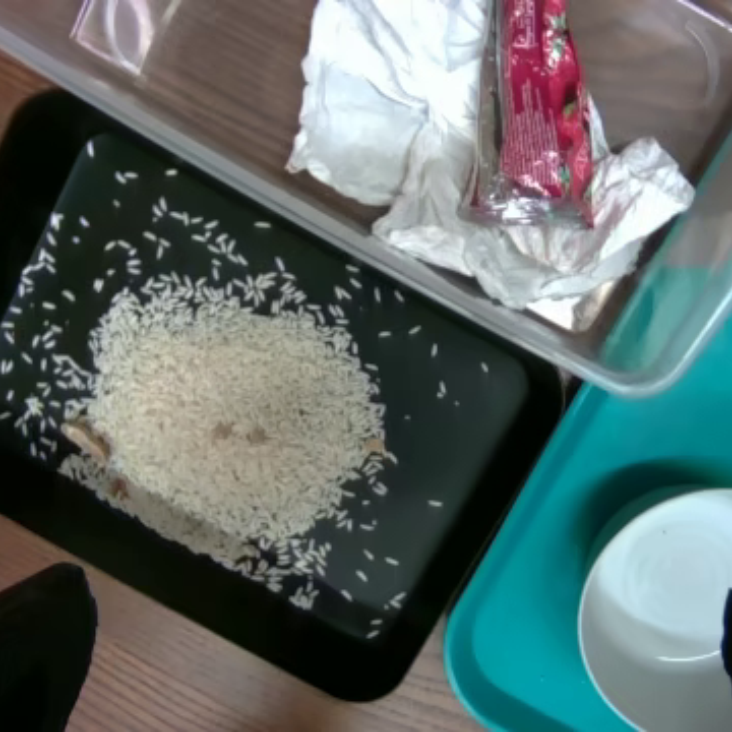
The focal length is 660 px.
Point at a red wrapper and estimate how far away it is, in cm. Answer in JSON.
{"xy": [529, 181], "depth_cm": 25.7}
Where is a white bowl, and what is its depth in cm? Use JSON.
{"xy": [720, 535], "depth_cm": 32.2}
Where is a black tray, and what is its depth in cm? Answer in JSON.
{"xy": [354, 667], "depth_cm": 32.8}
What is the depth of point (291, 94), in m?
0.305
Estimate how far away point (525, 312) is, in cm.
30.1
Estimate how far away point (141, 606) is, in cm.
34.7
